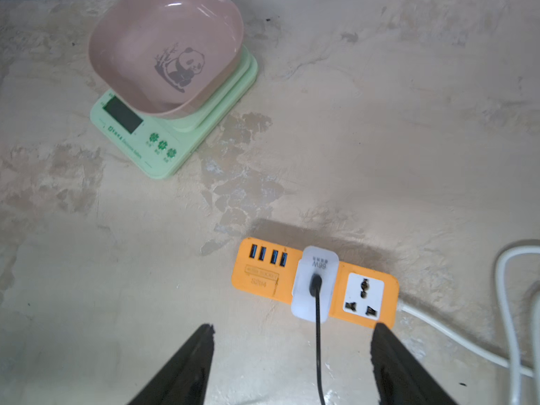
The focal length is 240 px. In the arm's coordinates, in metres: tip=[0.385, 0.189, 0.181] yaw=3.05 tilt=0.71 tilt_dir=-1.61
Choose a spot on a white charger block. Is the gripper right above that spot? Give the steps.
White charger block: at (318, 261)
Spot straight below the gripper: (299, 304)
Offset right in the image ≈ 0.016 m
Offset up in the image ≈ 0.033 m
Image right, in the arm's axes = (cos(yaw), sin(yaw)) = (cos(3.05), sin(3.05)) = (-0.996, 0.091)
Image up, in the arm's axes = (-sin(yaw), cos(yaw)) = (-0.091, -0.996)
Move = offset right × image right + offset up × image up = 0.016 × (-0.996, 0.091) + 0.033 × (-0.091, -0.996) = (-0.019, -0.031) m
New position = tip + move = (0.385, 0.189) + (-0.019, -0.031) = (0.366, 0.158) m
Length of the move = √((-0.019)² + (-0.031)²) = 0.036 m
Lined up (within 0.02 m)? 0.036 ≥ 0.02, so no
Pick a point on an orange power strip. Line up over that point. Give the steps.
Orange power strip: at (265, 268)
Spot straight below the gripper: (299, 304)
Offset right in the image ≈ -0.036 m
Offset up in the image ≈ 0.027 m
Image right, in the arm's axes = (cos(yaw), sin(yaw)) = (cos(3.05), sin(3.05)) = (-0.996, 0.091)
Image up, in the arm's axes = (-sin(yaw), cos(yaw)) = (-0.091, -0.996)
Move = offset right × image right + offset up × image up = -0.036 × (-0.996, 0.091) + 0.027 × (-0.091, -0.996) = (0.033, -0.030) m
New position = tip + move = (0.385, 0.189) + (0.033, -0.030) = (0.418, 0.159) m
Length of the move = √(0.033² + (-0.030)²) = 0.045 m
Already lined up (within 0.02 m)? 0.045 ≥ 0.02, so no
